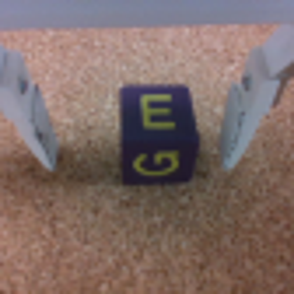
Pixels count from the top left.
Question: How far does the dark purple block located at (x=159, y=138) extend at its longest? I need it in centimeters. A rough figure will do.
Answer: 4 centimeters.

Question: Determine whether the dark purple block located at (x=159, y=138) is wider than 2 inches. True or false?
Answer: False.

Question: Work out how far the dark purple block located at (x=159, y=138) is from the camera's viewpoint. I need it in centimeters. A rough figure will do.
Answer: 15 centimeters.

